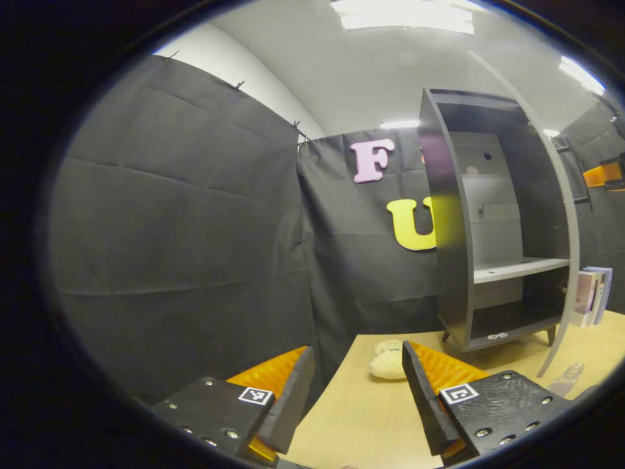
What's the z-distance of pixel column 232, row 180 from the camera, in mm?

The depth is 829 mm.

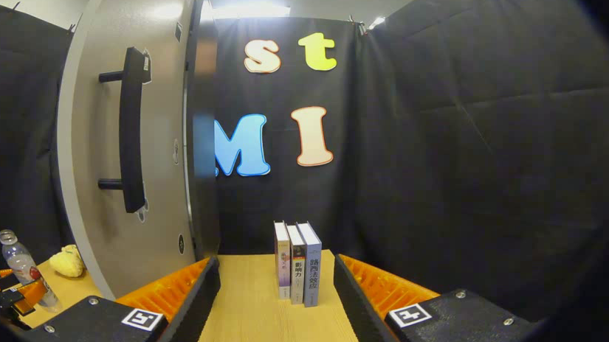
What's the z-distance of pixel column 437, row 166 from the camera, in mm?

The depth is 719 mm.

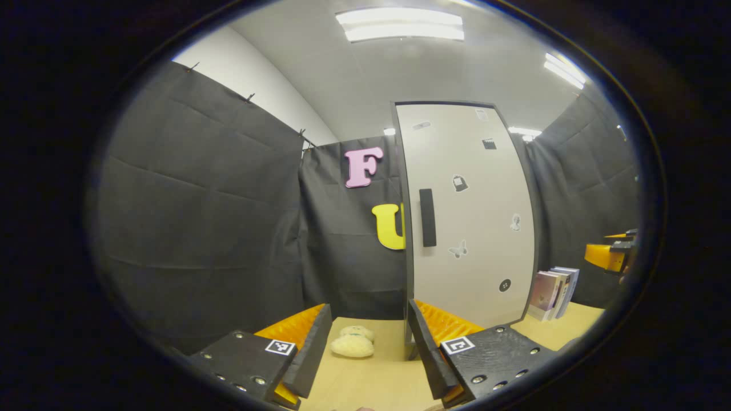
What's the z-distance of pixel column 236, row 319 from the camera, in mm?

The depth is 528 mm.

